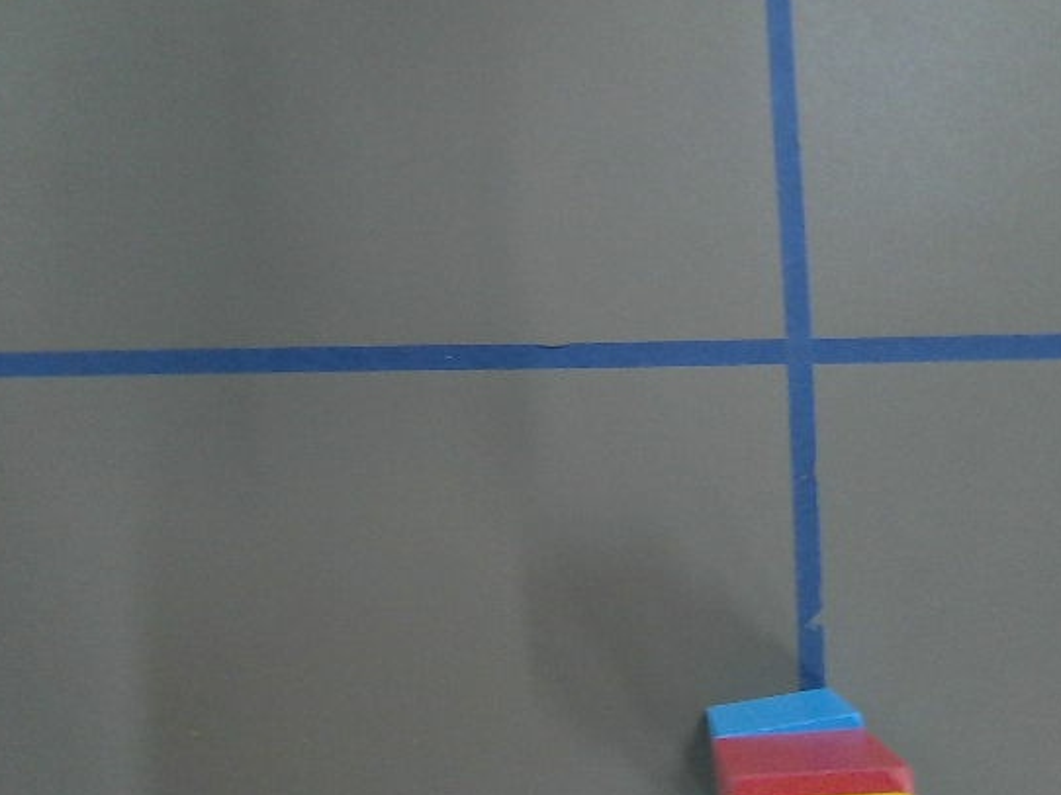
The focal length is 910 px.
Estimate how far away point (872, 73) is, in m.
0.361
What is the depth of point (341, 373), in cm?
36.1
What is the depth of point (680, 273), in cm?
35.9
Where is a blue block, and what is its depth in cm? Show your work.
Position in the image: (817, 709)
Opposite edges: (707, 717), (853, 707)
Size in the image = sqrt((853 - 707)**2 + (717 - 707)**2) = 146 px
Physical size ~ 5.3 cm
Distance from the camera = focal length * physical size / size in the image = 910 * 5.3 / 146 = 33.0 cm
